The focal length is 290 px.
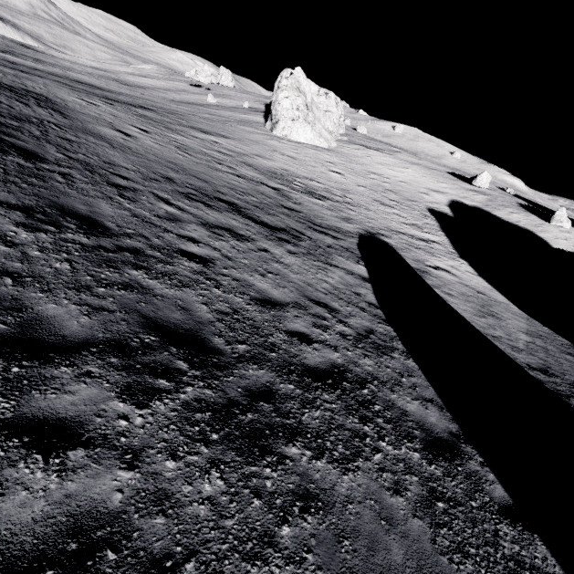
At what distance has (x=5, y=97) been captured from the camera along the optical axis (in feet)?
40.5

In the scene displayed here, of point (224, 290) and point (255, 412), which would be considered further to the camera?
point (224, 290)

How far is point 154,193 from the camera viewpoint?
9.60m

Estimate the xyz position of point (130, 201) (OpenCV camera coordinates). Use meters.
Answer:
(-4.45, -2.43, 8.25)

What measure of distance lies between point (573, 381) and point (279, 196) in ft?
47.7

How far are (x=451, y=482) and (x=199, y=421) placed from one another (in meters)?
3.61

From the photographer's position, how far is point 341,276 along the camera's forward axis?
10252mm

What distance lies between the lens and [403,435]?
4581 millimetres

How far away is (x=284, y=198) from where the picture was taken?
54.5ft

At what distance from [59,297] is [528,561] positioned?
6825 mm

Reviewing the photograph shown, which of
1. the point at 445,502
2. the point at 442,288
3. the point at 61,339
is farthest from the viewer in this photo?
the point at 442,288

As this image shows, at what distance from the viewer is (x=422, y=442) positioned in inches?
182

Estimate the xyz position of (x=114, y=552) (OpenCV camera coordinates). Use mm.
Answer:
(-1245, 1915, 2099)

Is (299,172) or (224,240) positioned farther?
(299,172)

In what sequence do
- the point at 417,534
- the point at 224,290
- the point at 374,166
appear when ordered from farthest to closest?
the point at 374,166, the point at 224,290, the point at 417,534

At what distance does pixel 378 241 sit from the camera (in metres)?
16.6

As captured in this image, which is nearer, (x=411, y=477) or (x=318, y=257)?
(x=411, y=477)

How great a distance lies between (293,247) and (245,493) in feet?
28.4

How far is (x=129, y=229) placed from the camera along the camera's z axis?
22.2 ft

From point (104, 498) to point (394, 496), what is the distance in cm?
312

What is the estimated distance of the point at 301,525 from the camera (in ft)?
9.17

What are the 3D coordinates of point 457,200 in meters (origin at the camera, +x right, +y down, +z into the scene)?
(17.62, -8.97, 30.25)

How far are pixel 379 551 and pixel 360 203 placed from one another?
72.3ft
